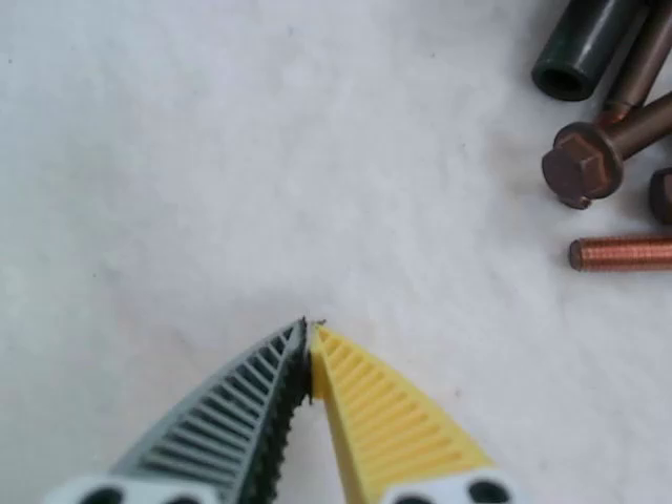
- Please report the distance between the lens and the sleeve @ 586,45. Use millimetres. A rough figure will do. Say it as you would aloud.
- one hundred thirty-four millimetres
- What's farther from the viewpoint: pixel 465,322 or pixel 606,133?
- pixel 465,322
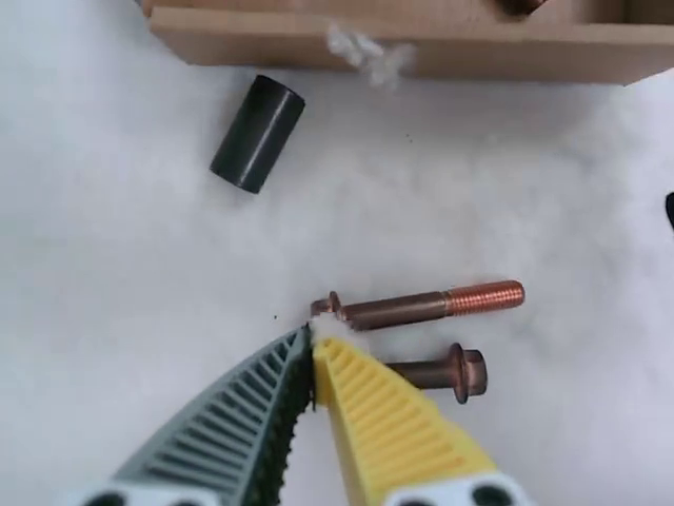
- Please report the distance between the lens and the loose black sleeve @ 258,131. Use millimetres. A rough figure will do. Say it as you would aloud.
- one hundred fifty-six millimetres
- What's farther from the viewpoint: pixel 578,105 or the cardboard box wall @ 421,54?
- pixel 578,105
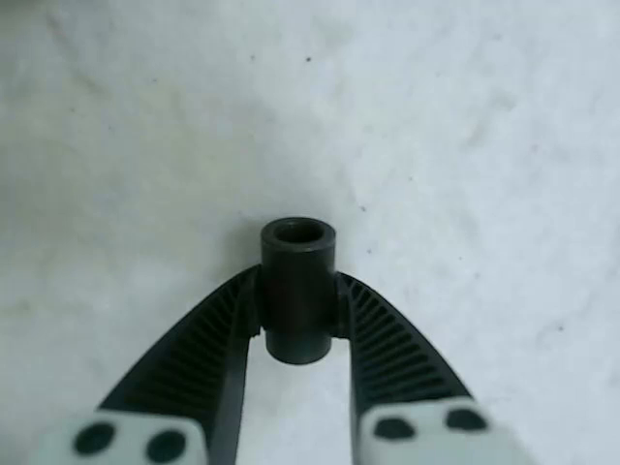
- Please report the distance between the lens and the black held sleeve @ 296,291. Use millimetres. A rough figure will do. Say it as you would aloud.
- one hundred eleven millimetres
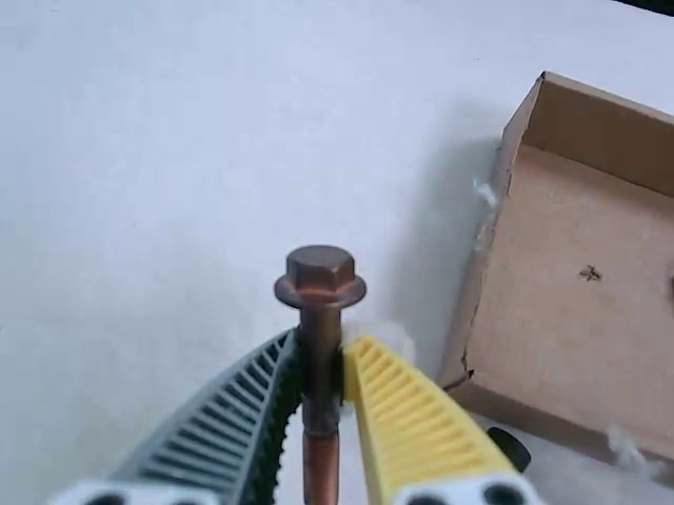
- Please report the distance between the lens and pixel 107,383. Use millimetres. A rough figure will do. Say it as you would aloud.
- one hundred ninety millimetres
